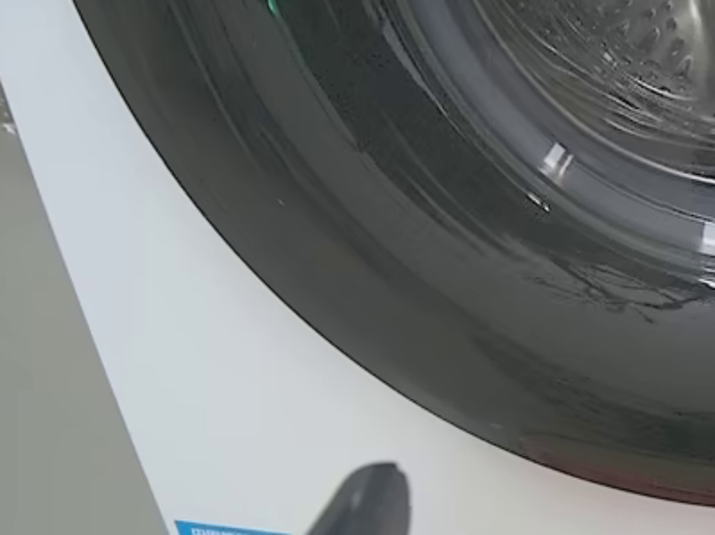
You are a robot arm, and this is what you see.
**Question:** Distance from camera to the point at (4, 224): does it exceed 700 mm? (Y/N)
**Answer:** Y

**Question:** The point at (33, 518) — depth? Tell me briefly.
**Answer:** From the lens, the point at (33, 518) is about 660 mm away.

**Question:** Is the point at (257, 451) less than 600 mm away from where the picture was taken? (Y/N)
**Answer:** Y

**Question:** How far is the point at (90, 199) from where the picture was taken? Tell me briefly.
**Answer:** From where the picture was taken, the point at (90, 199) is about 384 mm away.

